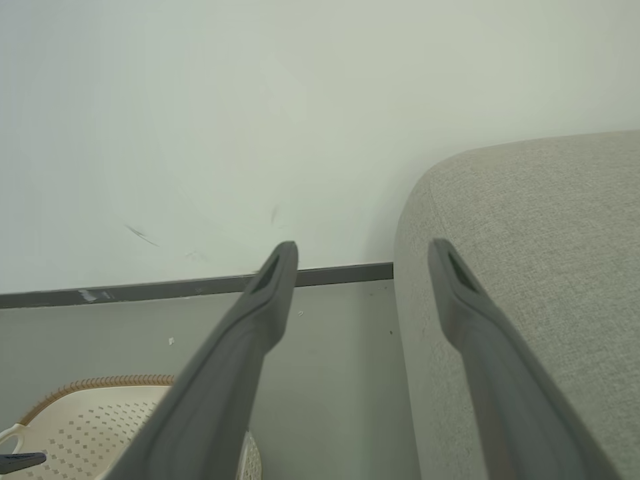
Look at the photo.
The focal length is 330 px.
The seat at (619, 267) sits 18.5 centimeters from the camera.
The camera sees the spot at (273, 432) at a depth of 49.8 centimeters.
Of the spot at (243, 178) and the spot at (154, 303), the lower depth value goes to the spot at (243, 178).
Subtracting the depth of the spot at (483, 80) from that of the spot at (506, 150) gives -7.6 centimeters.
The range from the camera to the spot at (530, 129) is 45.2 centimeters.
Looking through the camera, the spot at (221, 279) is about 70.8 centimeters away.
